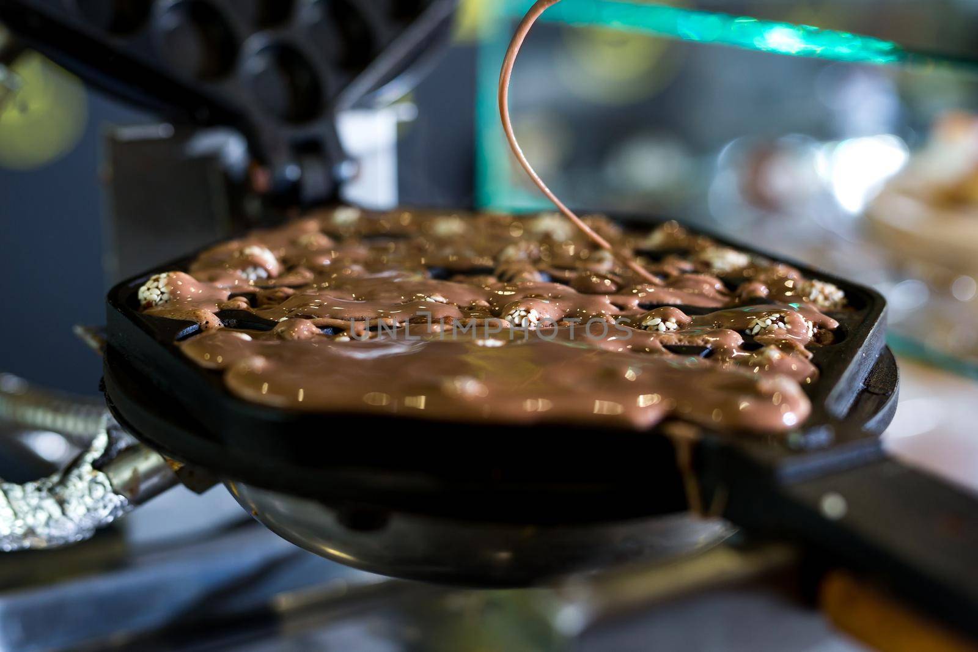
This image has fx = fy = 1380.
(1) Let me know the length of the dimpled waffle mold at (579, 272). Answer in a sentence.
Solution: The object referred to as the dimpled waffle mold at (579, 272) is roughly 0.200 meters long.
(2) How far away from the viewer does the dimpled waffle mold at (579, 272) sit? Answer in a sentence.
Solution: Measured from the camera, the dimpled waffle mold at (579, 272) is 0.389 meters away.
